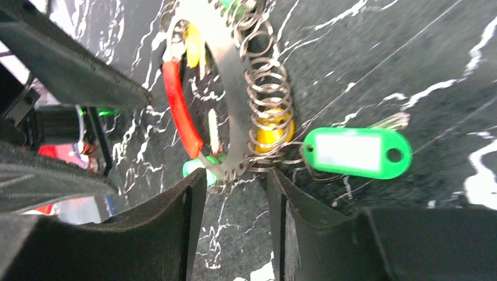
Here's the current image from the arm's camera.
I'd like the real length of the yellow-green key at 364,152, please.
approx. 0.049 metres
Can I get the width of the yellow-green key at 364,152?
approx. 0.021 metres
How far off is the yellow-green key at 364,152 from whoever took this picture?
approx. 0.112 metres
